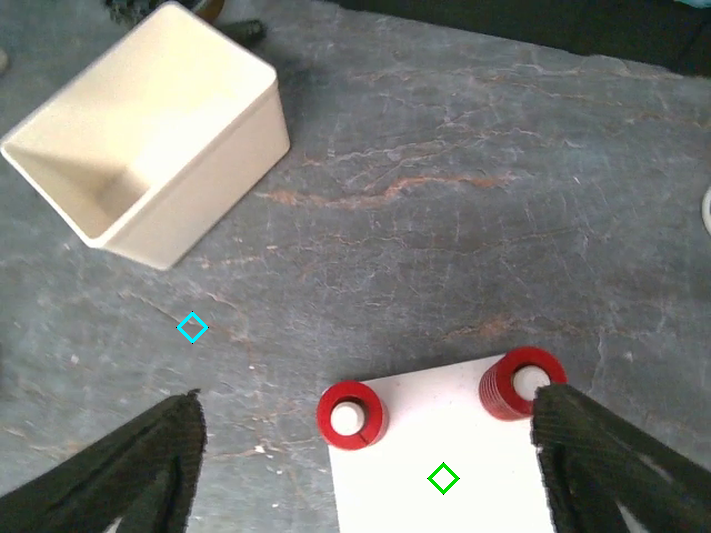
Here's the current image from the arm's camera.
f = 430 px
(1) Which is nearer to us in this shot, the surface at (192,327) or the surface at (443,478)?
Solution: The surface at (443,478)
